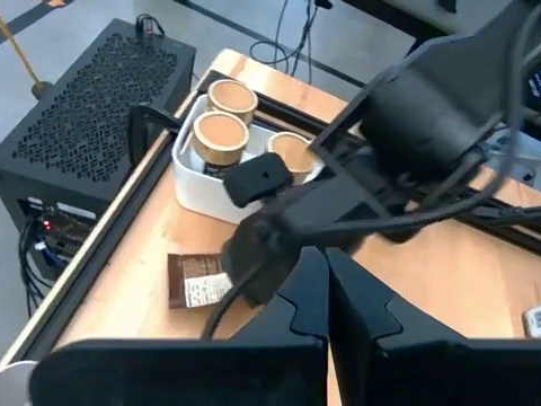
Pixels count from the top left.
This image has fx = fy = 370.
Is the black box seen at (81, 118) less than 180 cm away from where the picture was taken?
Yes

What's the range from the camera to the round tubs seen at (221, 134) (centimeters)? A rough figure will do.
Around 39 cm.

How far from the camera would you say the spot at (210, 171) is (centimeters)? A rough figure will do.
That's 40 cm.

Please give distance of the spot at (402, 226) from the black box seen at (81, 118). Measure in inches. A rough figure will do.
The distance is about 32 in.

